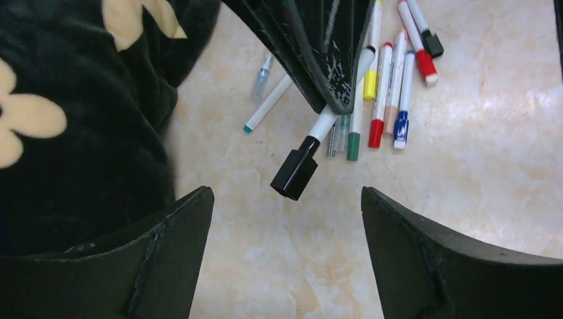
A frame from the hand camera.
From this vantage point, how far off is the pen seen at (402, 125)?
About 11.8 inches.
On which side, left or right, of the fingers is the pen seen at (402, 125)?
Right.
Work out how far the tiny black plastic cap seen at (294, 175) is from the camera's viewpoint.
About 5.6 inches.
